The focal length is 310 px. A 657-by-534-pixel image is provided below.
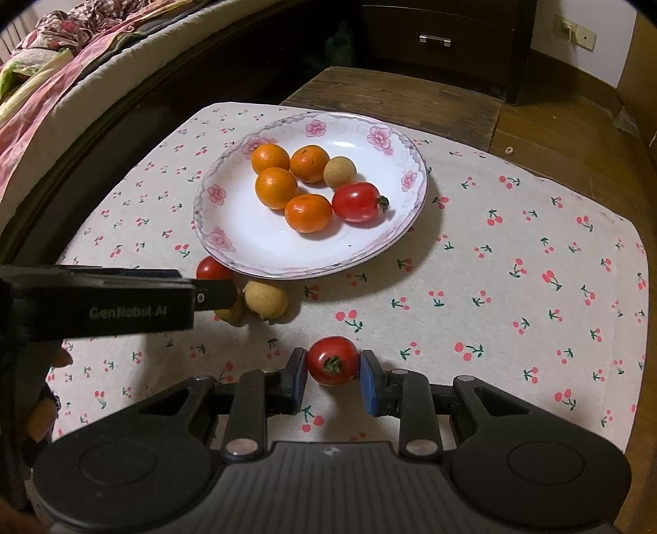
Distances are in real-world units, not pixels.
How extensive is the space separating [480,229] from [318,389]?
0.17m

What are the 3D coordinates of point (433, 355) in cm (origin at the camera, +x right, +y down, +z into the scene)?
(6.4, 4.4, 18.2)

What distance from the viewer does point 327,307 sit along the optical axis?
20.8cm

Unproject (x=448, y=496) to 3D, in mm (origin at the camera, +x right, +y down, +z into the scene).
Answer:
(21, 37, 41)

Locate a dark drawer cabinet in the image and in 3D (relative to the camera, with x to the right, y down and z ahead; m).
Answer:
(444, 37), at (0.327, -0.717, 0.621)

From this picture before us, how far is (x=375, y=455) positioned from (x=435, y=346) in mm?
142

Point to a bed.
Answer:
[61, 82]

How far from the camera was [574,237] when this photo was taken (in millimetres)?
196

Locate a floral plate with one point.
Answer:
(230, 229)

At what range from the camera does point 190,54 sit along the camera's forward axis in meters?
0.37

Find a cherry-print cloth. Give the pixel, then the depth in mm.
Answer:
(513, 267), 198 mm

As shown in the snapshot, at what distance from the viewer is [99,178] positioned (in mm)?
318

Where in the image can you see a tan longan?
[339,171]

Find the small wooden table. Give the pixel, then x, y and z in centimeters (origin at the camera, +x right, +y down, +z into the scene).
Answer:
(390, 95), at (7.9, -25.2, 34.4)

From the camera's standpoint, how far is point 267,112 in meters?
0.33

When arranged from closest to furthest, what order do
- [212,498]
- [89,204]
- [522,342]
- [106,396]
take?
[212,498], [522,342], [106,396], [89,204]

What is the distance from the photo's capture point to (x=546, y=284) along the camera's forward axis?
186 millimetres

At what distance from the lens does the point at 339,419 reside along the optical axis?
173mm

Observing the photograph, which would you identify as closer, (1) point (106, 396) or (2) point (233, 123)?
(1) point (106, 396)

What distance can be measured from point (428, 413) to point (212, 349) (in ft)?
0.57

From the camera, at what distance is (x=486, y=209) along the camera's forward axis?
22.4 cm

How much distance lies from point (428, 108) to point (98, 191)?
0.46 metres

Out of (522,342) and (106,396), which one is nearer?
(522,342)
